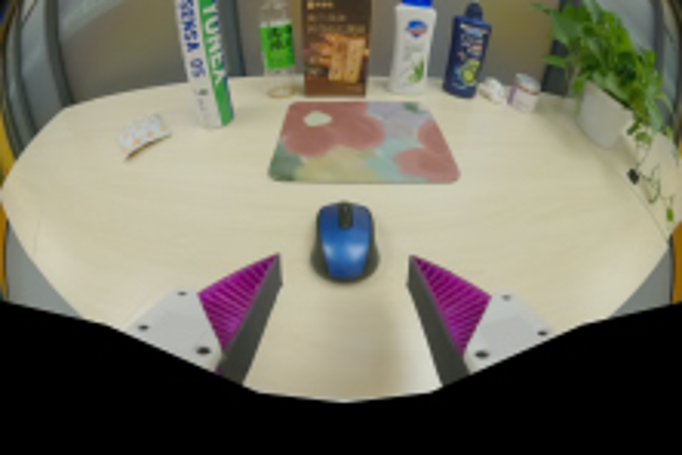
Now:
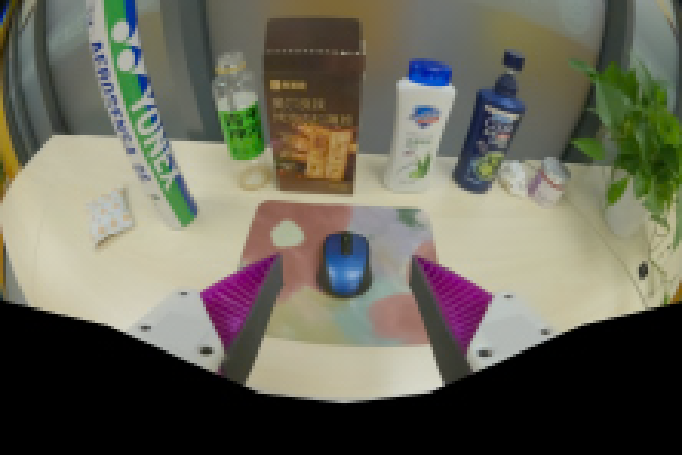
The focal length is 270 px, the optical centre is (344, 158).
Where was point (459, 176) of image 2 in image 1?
[448, 86]
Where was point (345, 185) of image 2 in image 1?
[359, 87]
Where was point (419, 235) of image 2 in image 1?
[422, 116]
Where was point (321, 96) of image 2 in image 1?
[342, 12]
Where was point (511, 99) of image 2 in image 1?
[479, 20]
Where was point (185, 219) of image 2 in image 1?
[225, 119]
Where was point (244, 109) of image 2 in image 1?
[282, 26]
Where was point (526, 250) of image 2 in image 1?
[512, 134]
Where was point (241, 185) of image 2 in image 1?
[272, 97]
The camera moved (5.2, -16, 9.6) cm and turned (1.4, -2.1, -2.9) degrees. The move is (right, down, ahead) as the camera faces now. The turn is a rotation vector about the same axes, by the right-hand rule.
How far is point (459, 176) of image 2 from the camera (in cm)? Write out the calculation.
In image 1: (448, 86)
Lens distortion: too large to triangulate
Depth ≈ 42.7 cm
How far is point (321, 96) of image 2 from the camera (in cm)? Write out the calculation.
In image 1: (342, 12)
Lens distortion: too large to triangulate
Depth ≈ 31.2 cm
